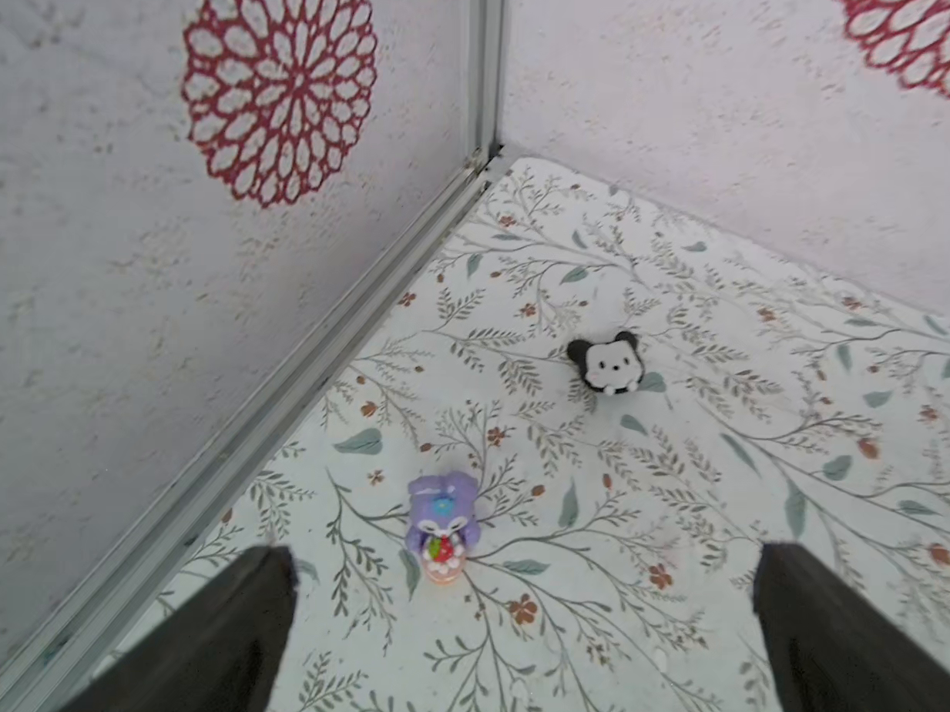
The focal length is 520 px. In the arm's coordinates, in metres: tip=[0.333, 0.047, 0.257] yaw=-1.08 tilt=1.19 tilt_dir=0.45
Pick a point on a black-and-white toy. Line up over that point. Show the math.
Black-and-white toy: at (606, 366)
Spot straight below the gripper: (489, 701)
Offset right in the image: about 0.079 m
Offset up in the image: about 0.196 m
Image right, in the arm's axes = (cos(yaw), sin(yaw)) = (cos(-1.08), sin(-1.08)) = (0.471, -0.882)
Image up, in the arm's axes = (-sin(yaw), cos(yaw)) = (0.882, 0.471)
Move = offset right * image right + offset up * image up = 0.079 * (0.471, -0.882) + 0.196 * (0.882, 0.471) = (0.210, 0.023) m
Target = tip + move = (0.333, 0.047) + (0.210, 0.023) = (0.543, 0.070) m
Distance to move = sqrt(0.210^2 + 0.023^2) = 0.211 m
Lined up before moving (within 0.02 m)? 0.211 >= 0.02, so no
